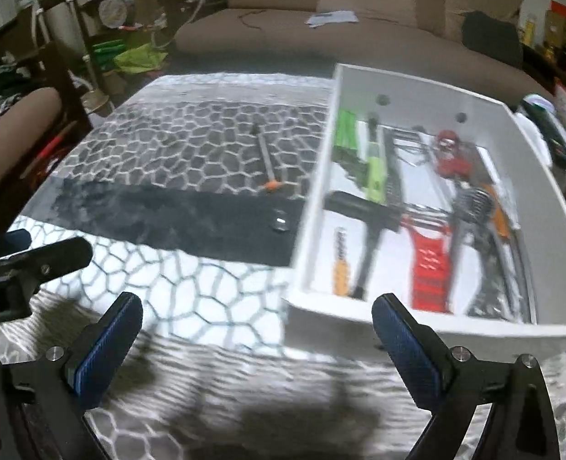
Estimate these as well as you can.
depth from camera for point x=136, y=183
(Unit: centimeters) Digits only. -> 35.1
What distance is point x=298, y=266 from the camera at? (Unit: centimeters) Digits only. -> 17.1
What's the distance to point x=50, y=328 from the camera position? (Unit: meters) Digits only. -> 0.217
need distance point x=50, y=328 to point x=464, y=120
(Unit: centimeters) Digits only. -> 65.7
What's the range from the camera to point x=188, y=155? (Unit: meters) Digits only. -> 0.386
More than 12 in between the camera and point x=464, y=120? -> yep
